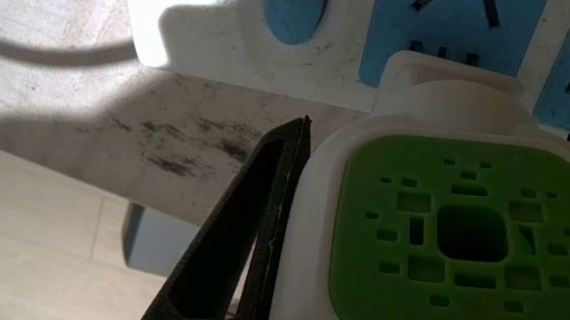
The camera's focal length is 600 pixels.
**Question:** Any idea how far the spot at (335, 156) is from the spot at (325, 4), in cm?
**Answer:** 4.6 cm

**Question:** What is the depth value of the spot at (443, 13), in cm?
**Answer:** Somewhere near 12.5 cm.

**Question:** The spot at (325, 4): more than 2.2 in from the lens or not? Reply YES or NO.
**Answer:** YES.

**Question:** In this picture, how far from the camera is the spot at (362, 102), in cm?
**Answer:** Roughly 14.2 cm.

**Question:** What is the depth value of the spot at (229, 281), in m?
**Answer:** Estimated at 0.098 m.

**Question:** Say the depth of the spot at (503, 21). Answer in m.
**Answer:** Estimated at 0.123 m.

